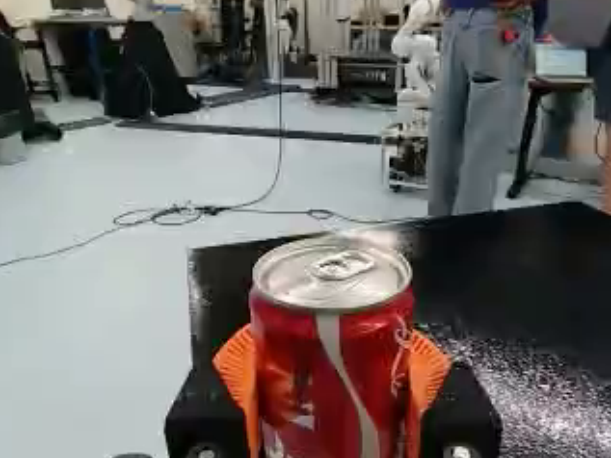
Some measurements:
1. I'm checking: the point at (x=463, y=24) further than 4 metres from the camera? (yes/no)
No
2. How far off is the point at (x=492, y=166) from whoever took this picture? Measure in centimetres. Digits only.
187.9
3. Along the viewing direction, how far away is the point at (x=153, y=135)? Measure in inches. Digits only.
186.8
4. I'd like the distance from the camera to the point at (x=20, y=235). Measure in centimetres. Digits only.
254.7
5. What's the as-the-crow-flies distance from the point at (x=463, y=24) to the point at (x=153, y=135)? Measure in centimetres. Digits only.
362.2
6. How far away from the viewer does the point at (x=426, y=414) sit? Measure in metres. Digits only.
0.136
